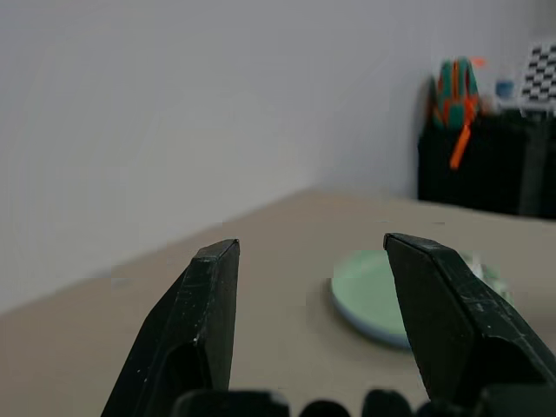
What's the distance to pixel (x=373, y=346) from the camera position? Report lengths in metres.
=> 0.354 metres
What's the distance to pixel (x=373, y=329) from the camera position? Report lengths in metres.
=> 0.363 metres
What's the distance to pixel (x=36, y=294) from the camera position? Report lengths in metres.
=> 0.510 metres
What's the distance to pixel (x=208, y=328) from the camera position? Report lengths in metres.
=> 0.064 metres
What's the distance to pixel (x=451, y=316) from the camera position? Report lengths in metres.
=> 0.068 metres
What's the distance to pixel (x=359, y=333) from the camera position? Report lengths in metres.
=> 0.376 metres
